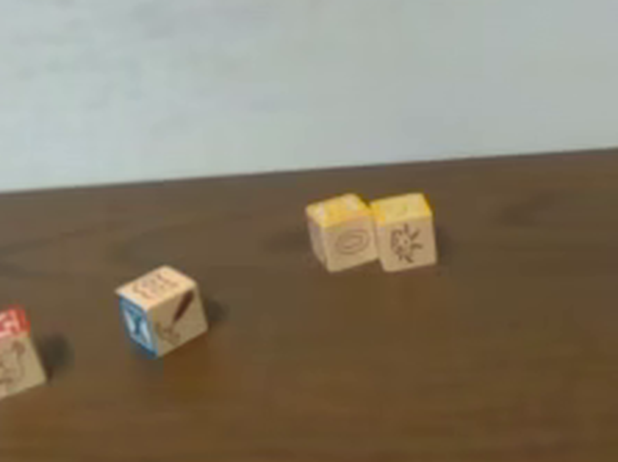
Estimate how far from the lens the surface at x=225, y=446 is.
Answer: 0.381 metres
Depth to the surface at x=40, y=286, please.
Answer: 0.542 metres
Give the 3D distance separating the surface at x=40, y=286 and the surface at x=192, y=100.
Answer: 0.164 metres
